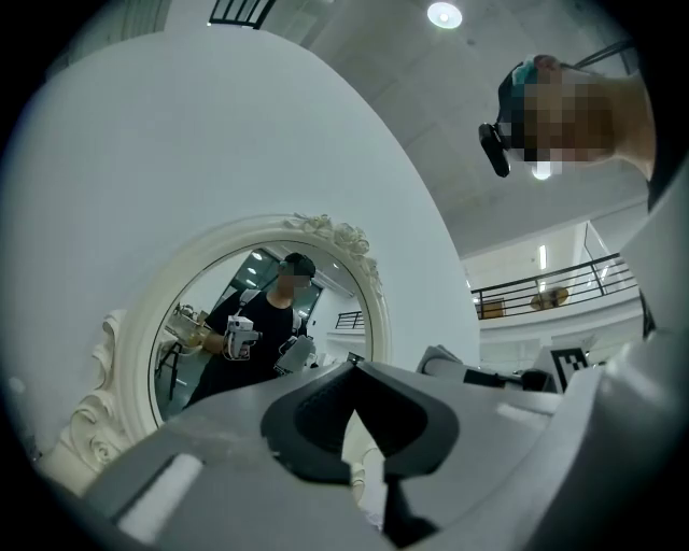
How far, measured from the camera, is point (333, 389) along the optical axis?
80mm

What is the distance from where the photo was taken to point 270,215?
0.937ft

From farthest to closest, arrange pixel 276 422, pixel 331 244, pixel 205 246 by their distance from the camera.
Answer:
pixel 331 244, pixel 205 246, pixel 276 422

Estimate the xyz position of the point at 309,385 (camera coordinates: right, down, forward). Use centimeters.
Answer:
(-1.9, 5.4, 7.3)

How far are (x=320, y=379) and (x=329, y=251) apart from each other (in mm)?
321

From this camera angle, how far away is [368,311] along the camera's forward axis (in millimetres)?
421

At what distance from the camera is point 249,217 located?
0.862ft

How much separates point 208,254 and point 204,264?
1.9 centimetres

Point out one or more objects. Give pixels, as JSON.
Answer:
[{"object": "mirror", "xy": [259, 324]}]

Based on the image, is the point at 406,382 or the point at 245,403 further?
the point at 406,382

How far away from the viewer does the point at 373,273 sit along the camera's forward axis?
40.3cm

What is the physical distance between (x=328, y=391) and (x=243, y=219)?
30.4cm

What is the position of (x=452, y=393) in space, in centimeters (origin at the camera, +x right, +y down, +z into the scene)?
(4.7, 5.1, 5.7)

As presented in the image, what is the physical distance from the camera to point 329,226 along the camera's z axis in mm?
346

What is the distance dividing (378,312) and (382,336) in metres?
0.061

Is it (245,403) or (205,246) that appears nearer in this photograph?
(245,403)

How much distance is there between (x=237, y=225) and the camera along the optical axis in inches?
9.46

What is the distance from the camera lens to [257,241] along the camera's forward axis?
0.906ft
